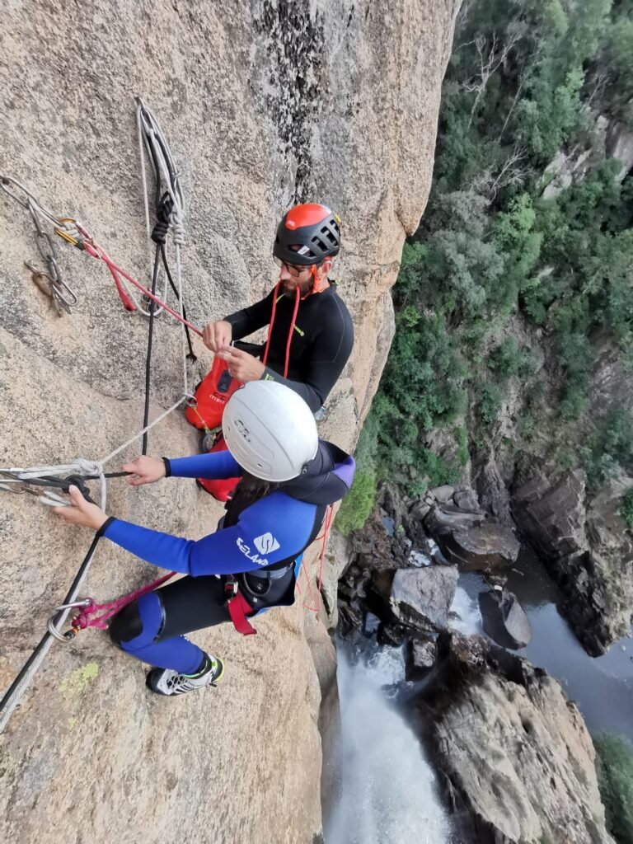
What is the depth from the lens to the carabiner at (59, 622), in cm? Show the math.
Edges: (88, 597), (59, 641)
Real size parallel to the image plane ≈ 20.1 cm
Size in pixels = √((88 − 59)² + (641 − 597)²) = 53 px
Focal length ≈ 440 px
Depth = focal length × real size ÷ size in pixels = 440 × 20.1 ÷ 53 = 166.9 cm
